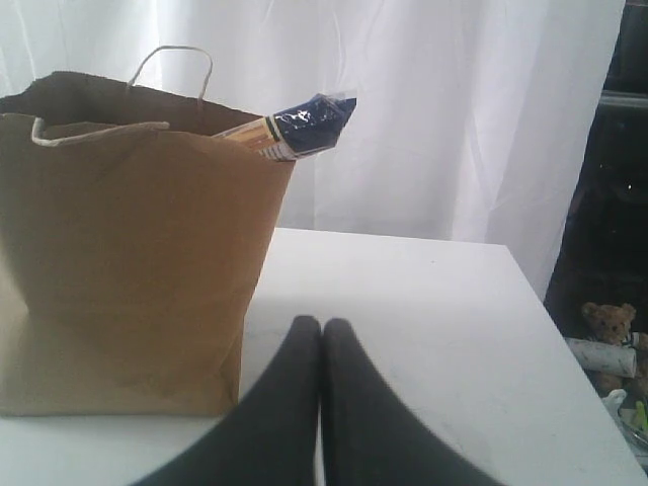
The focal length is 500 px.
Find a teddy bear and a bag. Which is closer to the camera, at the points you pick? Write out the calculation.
Teddy bear: pixel (612, 325), depth ~ 146.9 cm
Bag: pixel (133, 253), depth ~ 35.5 cm
Comparison: 35.5 < 146.9
Closer: bag
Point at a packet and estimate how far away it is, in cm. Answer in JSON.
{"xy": [299, 123], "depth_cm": 41.4}
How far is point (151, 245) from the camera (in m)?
0.36
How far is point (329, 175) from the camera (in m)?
0.82
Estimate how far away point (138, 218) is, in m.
0.34
